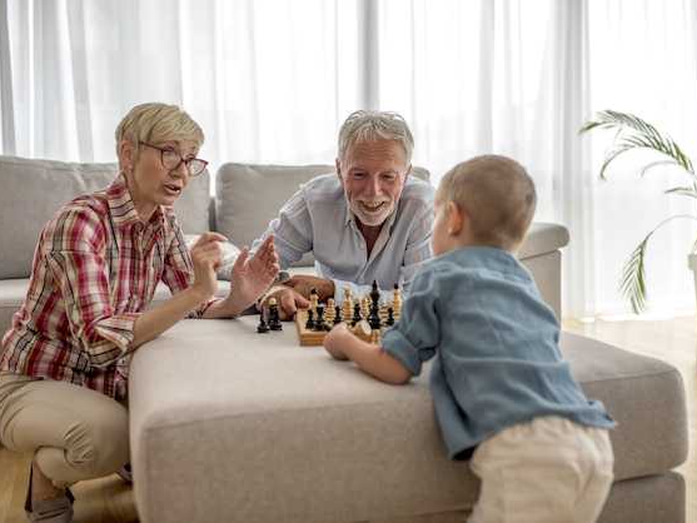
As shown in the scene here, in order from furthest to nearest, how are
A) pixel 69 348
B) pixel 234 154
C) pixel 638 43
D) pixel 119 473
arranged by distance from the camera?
pixel 638 43 > pixel 234 154 > pixel 119 473 > pixel 69 348

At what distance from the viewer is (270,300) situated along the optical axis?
2.01 m

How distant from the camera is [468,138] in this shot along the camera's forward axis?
4793 millimetres

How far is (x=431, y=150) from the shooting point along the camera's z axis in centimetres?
470

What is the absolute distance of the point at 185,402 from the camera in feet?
4.25

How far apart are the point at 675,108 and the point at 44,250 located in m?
4.63

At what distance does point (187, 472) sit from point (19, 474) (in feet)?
4.33

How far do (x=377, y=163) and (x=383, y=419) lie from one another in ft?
3.19

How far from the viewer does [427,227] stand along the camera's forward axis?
2.36m

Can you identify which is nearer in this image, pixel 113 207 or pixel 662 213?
pixel 113 207

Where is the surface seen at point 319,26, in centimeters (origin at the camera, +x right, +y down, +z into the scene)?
(-16, -133, 440)

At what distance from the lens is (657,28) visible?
5.08m

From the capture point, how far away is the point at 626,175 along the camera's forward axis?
512 centimetres

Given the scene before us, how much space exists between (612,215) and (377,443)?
13.9 ft

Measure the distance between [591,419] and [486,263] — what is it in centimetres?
32

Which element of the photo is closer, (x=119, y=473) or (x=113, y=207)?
(x=113, y=207)

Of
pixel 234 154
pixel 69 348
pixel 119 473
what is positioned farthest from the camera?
pixel 234 154

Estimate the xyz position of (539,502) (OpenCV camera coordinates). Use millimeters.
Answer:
(306, 385, 1233)

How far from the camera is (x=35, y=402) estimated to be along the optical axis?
1.73 m

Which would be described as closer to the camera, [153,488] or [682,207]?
[153,488]

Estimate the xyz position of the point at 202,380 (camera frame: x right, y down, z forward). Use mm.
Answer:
(-268, 219, 1424)

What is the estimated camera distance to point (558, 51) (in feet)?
16.1

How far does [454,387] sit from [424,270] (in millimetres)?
219
